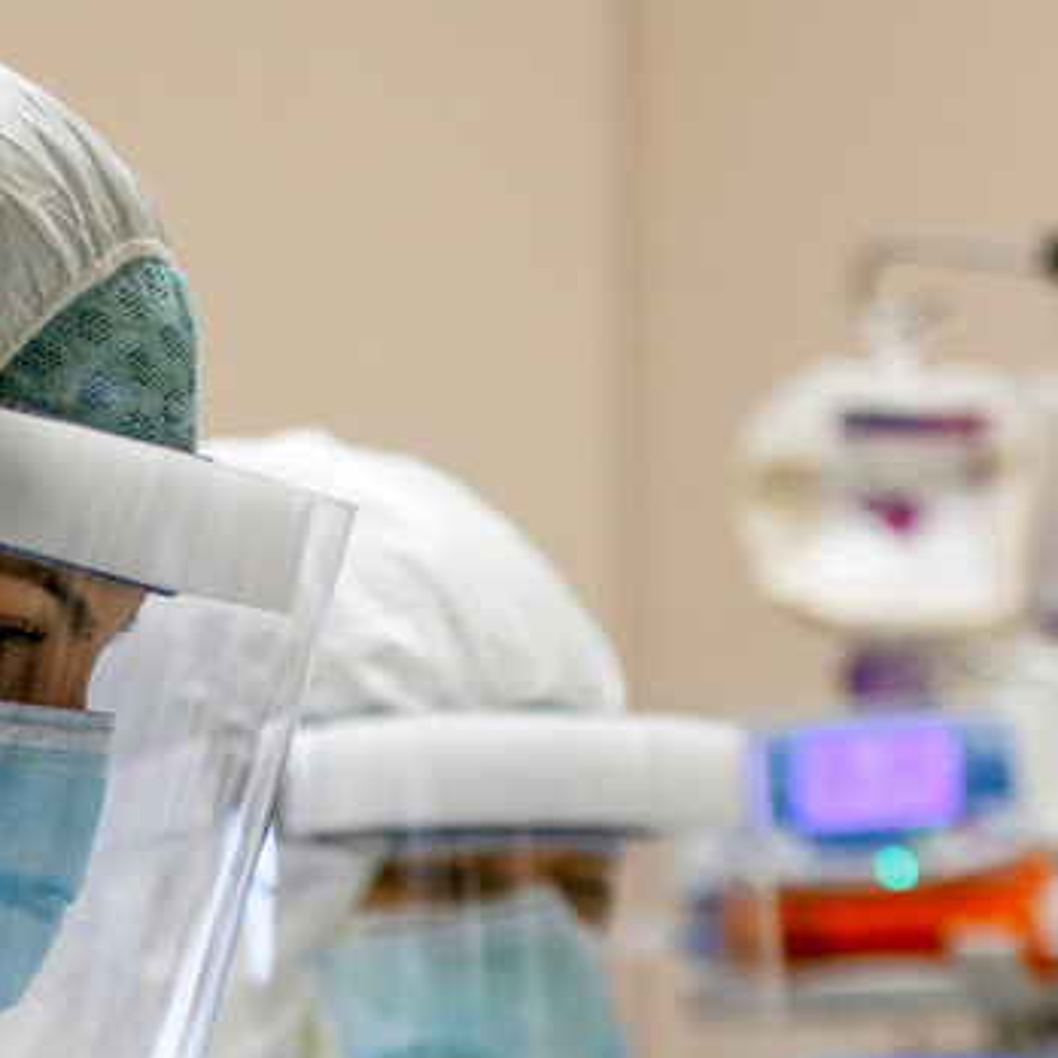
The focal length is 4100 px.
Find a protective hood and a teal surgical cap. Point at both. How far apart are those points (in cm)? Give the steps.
Protective hood: at (436, 594), depth ≈ 182.0 cm
Teal surgical cap: at (89, 378), depth ≈ 120.8 cm
Gap in the image plane ≈ 17.3 cm
Depth gap = 182.0 − 120.8 = 61.2 cm
Total distance = √(gap in the image plane² + depth gap²) = √(17.3² + 61.2²) = 63.6 cm
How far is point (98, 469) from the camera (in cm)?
118.1
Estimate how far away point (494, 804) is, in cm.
176.6
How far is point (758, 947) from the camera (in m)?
2.31
